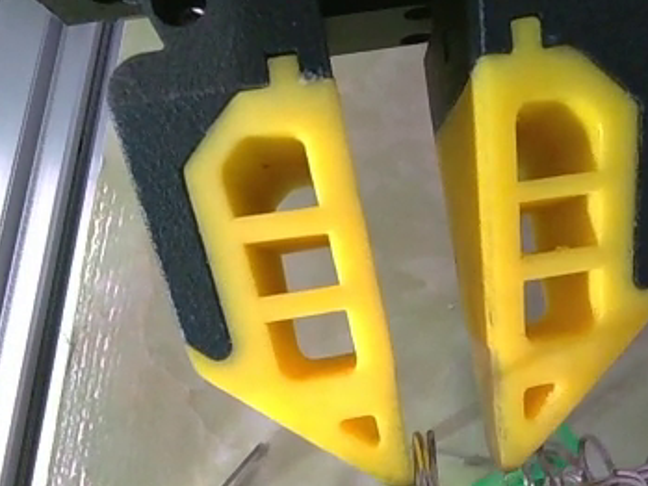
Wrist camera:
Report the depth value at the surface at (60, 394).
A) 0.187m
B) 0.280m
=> B
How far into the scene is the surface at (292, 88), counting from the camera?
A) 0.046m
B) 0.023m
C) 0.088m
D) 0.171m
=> C
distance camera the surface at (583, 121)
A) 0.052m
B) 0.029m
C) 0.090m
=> C
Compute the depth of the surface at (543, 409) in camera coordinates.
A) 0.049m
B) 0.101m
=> B
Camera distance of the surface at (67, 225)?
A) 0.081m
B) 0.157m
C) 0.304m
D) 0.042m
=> C
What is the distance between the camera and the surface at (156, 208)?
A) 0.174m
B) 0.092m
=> B
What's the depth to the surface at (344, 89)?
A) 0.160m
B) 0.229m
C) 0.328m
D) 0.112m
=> C
